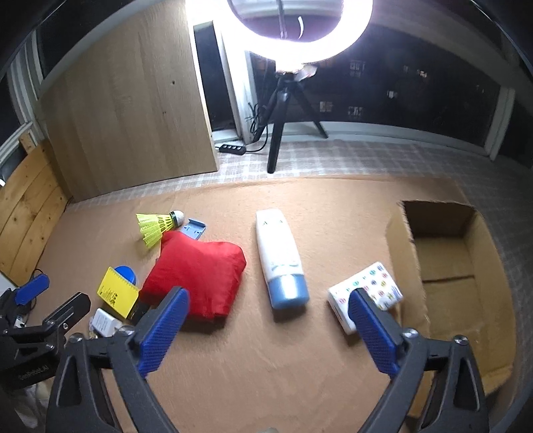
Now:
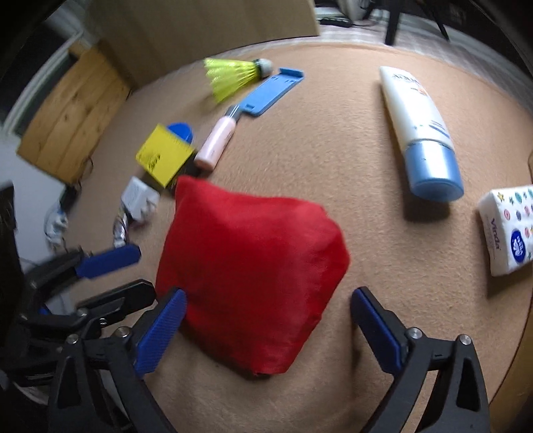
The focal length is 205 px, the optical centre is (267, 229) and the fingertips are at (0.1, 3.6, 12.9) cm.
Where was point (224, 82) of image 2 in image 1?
[152, 237]
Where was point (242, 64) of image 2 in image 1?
[162, 219]
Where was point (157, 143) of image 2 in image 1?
[112, 283]
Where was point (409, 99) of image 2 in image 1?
[271, 245]
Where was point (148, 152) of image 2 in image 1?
[107, 290]
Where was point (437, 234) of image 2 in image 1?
[299, 324]
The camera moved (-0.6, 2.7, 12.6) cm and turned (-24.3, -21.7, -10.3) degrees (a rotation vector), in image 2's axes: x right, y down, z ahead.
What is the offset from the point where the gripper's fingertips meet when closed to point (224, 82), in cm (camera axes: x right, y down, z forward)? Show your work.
Same point in image 1: (152, 237)
Lens distortion: too large to triangulate
Depth ≈ 18.8 cm
Right of the camera ≈ -4.9 cm
Down from the camera ≈ -17.0 cm
Offset = (right, down, depth) - fingertips = (-4.9, -17.0, 18.8) - (0.1, 3.6, 12.9) = (-5.0, -20.6, 5.9) cm
Between the fingers? no
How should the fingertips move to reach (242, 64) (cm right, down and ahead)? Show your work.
Same point in image 1: (162, 219)
Lens distortion: too large to triangulate
Depth ≈ 19.1 cm
Right of the camera ≈ -3.1 cm
Down from the camera ≈ -20.4 cm
Offset = (right, down, depth) - fingertips = (-3.1, -20.4, 19.1) - (0.1, 3.6, 12.9) = (-3.2, -24.0, 6.2) cm
Between the fingers? no
